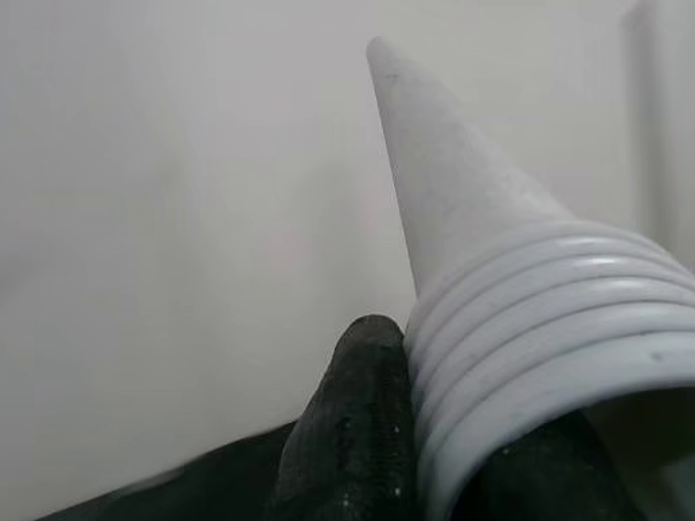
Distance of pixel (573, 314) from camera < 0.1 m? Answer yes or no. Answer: Yes.
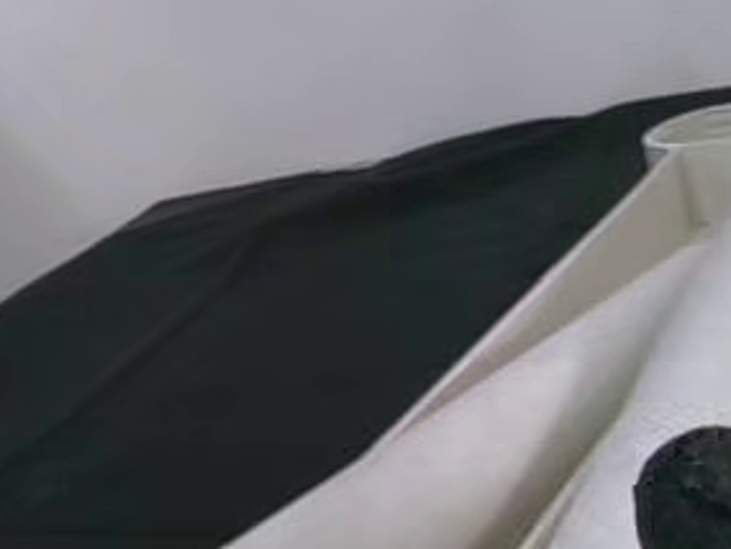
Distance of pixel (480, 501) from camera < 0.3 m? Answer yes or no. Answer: Yes.
